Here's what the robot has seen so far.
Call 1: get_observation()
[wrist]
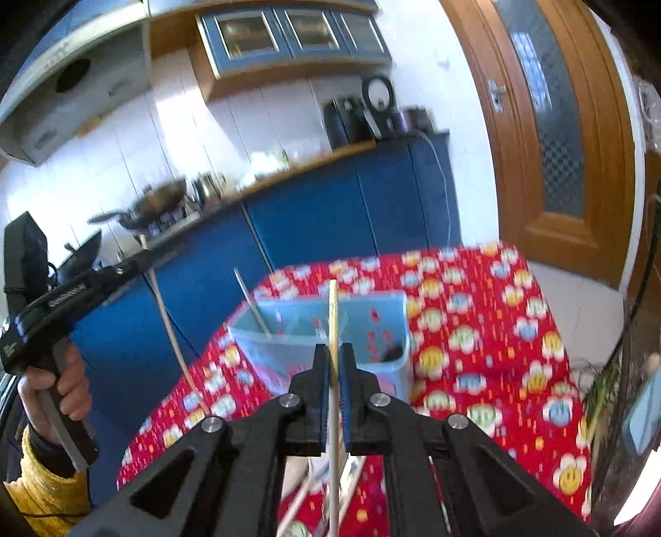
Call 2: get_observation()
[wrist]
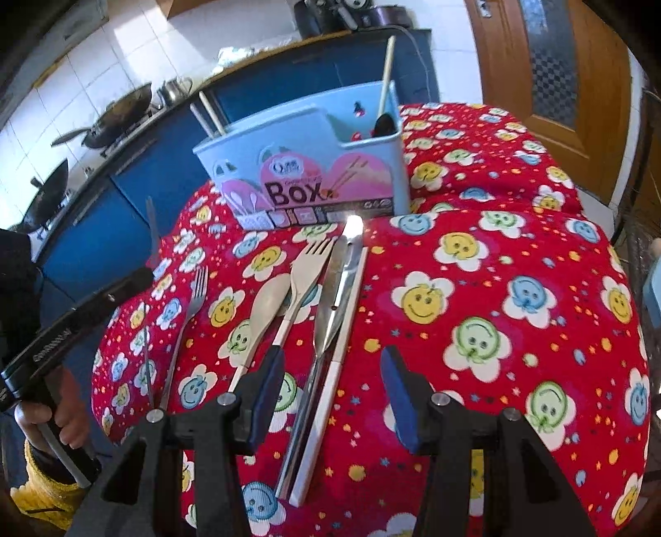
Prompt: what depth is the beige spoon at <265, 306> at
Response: 18.0 centimetres

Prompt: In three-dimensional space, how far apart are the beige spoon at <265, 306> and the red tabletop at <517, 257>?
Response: 18.7 centimetres

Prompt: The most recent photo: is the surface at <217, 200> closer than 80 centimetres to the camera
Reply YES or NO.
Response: YES

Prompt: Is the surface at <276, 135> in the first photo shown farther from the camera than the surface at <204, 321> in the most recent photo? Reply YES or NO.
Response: YES

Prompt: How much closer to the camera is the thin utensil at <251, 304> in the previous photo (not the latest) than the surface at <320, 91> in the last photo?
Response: 42.8 centimetres

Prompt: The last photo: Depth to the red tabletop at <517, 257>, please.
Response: 14.4 centimetres

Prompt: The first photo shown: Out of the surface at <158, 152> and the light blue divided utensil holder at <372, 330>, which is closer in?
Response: the light blue divided utensil holder at <372, 330>

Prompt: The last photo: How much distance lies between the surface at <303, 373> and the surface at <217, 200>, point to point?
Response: 31.5 centimetres

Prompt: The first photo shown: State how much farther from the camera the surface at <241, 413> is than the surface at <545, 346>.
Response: 7.3 centimetres

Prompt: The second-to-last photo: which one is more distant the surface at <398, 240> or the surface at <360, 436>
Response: the surface at <398, 240>

